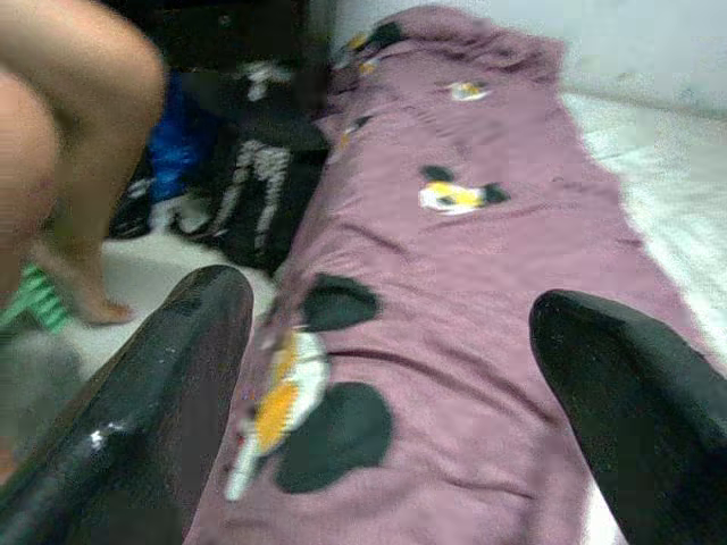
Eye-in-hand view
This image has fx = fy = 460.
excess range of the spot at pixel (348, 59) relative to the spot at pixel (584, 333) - 1124 mm
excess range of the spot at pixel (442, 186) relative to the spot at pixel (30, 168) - 280 mm
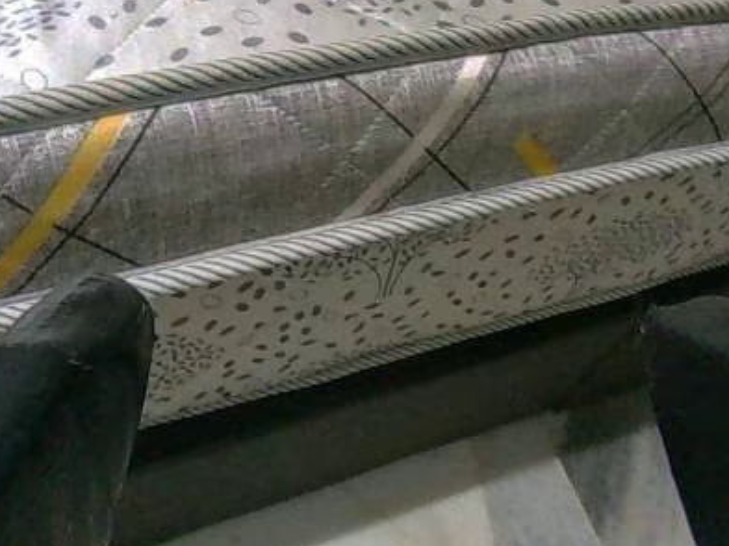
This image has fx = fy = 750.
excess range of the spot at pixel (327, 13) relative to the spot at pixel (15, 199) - 59 mm
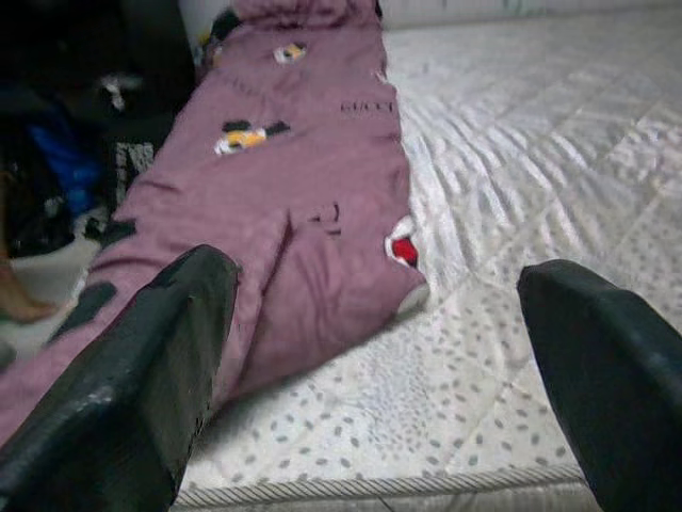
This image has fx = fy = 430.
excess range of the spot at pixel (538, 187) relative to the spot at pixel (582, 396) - 514 mm
